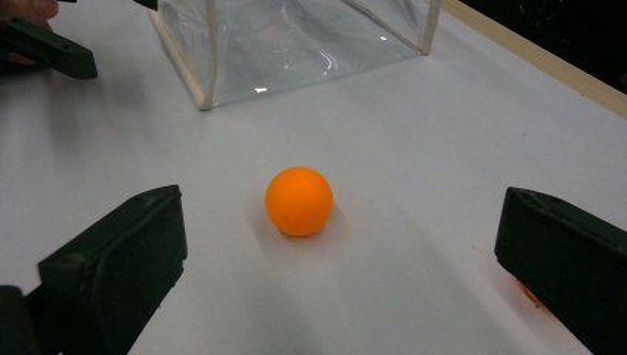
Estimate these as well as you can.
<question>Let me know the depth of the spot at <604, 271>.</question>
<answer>6.3 centimetres.</answer>
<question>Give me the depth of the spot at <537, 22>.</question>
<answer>155.0 centimetres.</answer>
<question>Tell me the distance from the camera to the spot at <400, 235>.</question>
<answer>20.1 centimetres.</answer>
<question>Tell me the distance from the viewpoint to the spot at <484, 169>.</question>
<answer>24.3 centimetres.</answer>
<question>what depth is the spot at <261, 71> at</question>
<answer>29.9 centimetres.</answer>
